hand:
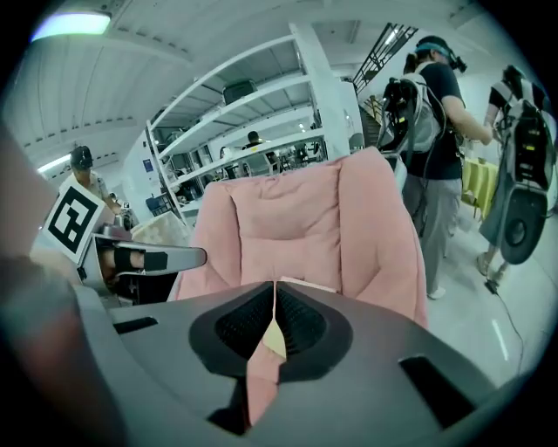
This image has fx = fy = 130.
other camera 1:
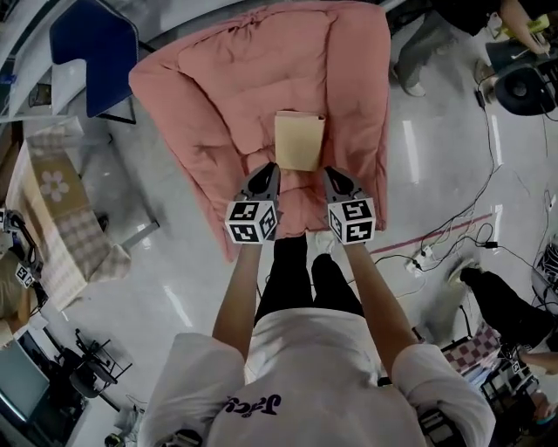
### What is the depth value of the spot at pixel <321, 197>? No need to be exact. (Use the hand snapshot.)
Approximately 35 cm.

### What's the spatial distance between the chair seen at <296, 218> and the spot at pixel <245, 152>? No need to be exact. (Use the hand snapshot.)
Approximately 93 cm.

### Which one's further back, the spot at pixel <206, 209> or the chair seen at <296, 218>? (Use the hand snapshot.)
The spot at pixel <206, 209>.

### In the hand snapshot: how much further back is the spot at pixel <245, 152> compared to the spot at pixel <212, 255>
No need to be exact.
Approximately 63 cm.

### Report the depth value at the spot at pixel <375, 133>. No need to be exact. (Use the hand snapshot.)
Approximately 300 cm.

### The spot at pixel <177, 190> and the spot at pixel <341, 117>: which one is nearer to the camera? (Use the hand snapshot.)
The spot at pixel <341, 117>.

